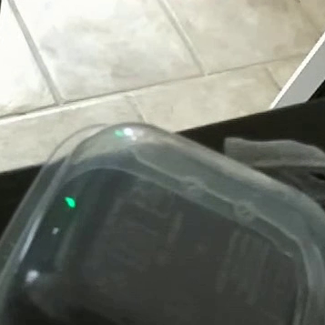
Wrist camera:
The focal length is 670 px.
Question: Now find how far the spot at pixel (103, 68) is from the spot at pixel (262, 169). Use inches.
Answer: 39.3

Question: What's the depth of the spot at pixel (226, 129) in this frame? Use inches.
Answer: 9.1

Question: Could you check which is nearer to the camera, the spot at pixel (262, 169) or the spot at pixel (15, 122)?
Answer: spot at pixel (262, 169)

Question: What's the distance to the spot at pixel (289, 30) from the camera position? Use inches.
Answer: 54.8

Question: Does the gap between the lens and the spot at pixel (129, 44) exceed 20 inches?
Answer: Yes.

Question: Which sits closer to the camera, the spot at pixel (307, 36) or the spot at pixel (103, 68), in this frame?
Answer: spot at pixel (103, 68)

